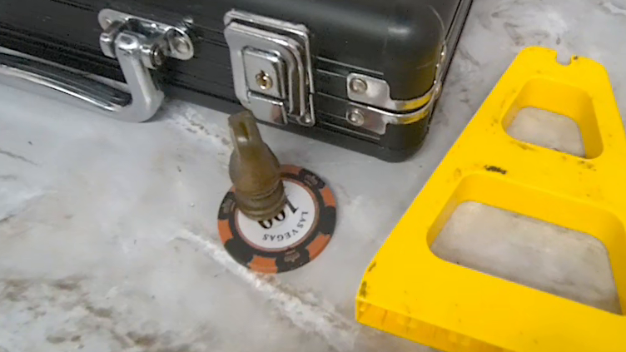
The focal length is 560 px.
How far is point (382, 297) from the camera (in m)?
0.161
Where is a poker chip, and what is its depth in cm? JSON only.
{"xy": [273, 245], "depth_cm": 18.4}
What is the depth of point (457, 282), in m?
0.165
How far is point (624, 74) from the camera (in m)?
0.247
